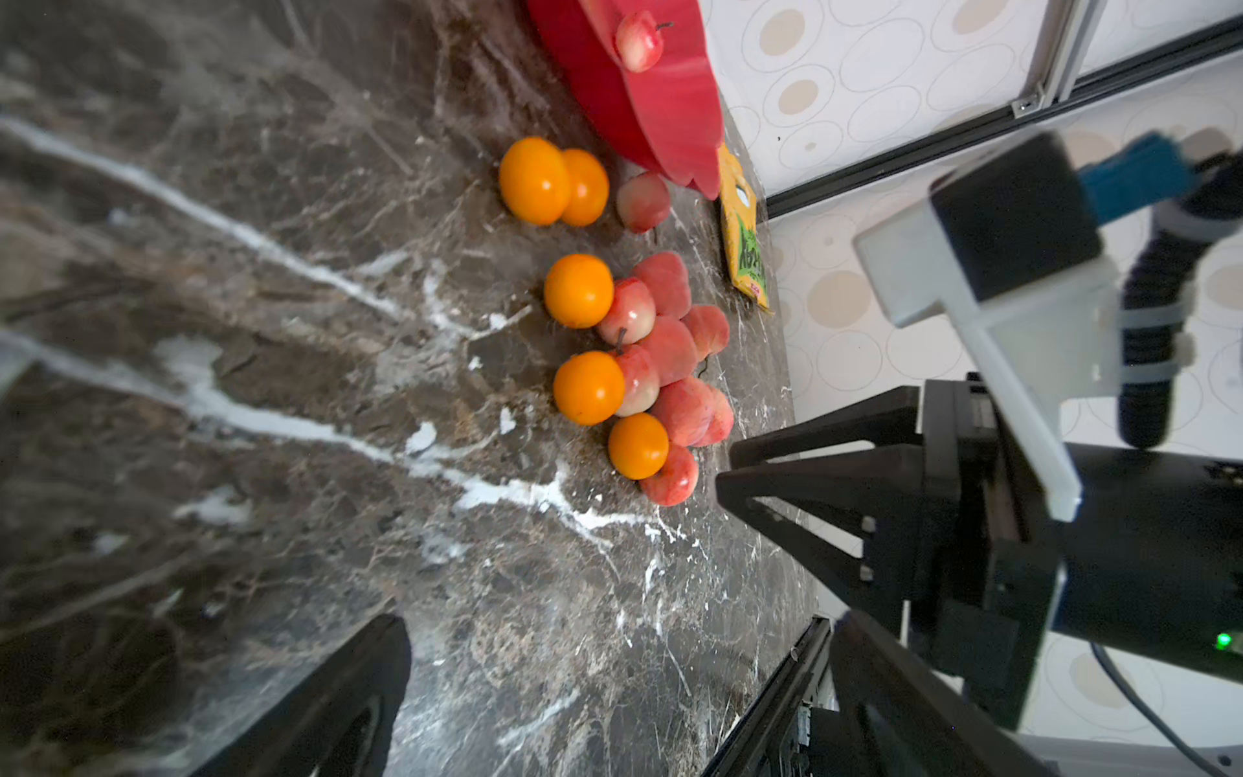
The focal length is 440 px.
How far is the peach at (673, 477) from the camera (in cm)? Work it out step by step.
Physical size ≈ 3.3 cm
Opposite edges: (654, 502), (692, 455)
Size in the image = sqrt((692 - 654)^2 + (502 - 455)^2) = 60 px
Depth = focal length * physical size / size in the image = 440 * 3.3 / 60 = 24.2 cm
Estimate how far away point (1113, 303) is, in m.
0.113
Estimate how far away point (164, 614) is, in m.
0.090
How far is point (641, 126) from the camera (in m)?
0.218
